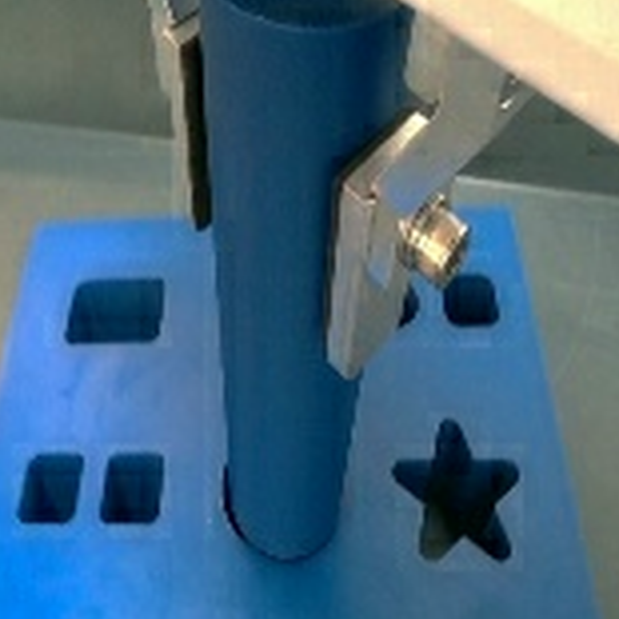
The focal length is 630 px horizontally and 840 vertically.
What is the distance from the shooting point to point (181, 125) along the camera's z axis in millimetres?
134

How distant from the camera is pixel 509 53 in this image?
7.1 cm

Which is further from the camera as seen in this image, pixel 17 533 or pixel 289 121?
pixel 17 533

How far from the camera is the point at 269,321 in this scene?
0.460 ft

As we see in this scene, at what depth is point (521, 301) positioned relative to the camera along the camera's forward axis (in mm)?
274

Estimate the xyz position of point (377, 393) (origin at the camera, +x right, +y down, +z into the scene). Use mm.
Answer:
(27, 25, 251)

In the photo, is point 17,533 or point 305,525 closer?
point 305,525

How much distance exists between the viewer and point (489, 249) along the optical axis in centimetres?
28.8

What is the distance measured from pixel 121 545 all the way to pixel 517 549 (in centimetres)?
14.0

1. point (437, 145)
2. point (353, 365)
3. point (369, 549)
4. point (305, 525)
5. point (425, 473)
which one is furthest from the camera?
point (425, 473)

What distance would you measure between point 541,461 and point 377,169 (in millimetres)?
155

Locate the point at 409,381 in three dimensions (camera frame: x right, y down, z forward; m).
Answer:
(0.040, 0.022, 0.254)

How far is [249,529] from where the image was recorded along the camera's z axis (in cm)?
20.4

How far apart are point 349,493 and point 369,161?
0.441 feet

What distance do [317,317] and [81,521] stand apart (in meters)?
0.132

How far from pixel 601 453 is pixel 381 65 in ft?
0.773

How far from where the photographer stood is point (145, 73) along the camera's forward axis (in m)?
0.381

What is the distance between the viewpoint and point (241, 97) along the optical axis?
11.1cm

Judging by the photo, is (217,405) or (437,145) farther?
(217,405)

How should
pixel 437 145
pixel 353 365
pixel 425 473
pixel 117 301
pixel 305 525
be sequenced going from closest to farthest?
pixel 437 145
pixel 353 365
pixel 305 525
pixel 425 473
pixel 117 301

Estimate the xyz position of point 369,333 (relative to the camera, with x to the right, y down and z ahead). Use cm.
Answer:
(1.2, 0.4, 13.3)

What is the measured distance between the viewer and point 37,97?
403mm

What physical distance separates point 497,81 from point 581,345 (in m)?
0.257
